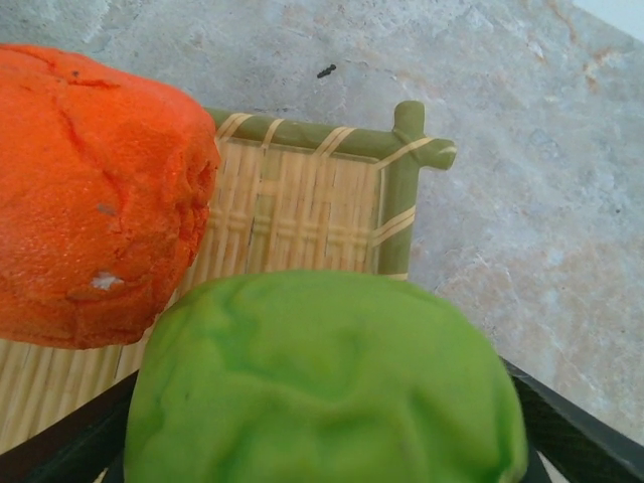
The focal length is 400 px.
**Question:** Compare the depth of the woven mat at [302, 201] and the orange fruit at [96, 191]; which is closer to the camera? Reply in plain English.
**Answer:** Comparing the woven mat at [302, 201] with the orange fruit at [96, 191], the nearer to the camera is the orange fruit.

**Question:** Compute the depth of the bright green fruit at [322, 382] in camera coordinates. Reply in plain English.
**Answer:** Along the camera's viewing axis, the bright green fruit at [322, 382] is 2.4 inches out.

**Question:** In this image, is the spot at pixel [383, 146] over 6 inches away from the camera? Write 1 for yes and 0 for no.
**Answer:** 0

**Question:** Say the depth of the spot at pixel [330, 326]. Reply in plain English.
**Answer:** The depth of the spot at pixel [330, 326] is 2.6 inches.

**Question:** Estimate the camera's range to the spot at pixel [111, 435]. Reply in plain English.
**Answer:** From where the picture was taken, the spot at pixel [111, 435] is about 2.7 inches away.

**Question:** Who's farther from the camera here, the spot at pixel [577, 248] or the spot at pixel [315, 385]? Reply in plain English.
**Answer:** In this photo, of the spot at pixel [577, 248] and the spot at pixel [315, 385], the more distant one is the spot at pixel [577, 248].

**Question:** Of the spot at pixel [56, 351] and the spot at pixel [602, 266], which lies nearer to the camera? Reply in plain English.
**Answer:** Of the spot at pixel [602, 266] and the spot at pixel [56, 351], the one nearer the lens is the spot at pixel [56, 351].

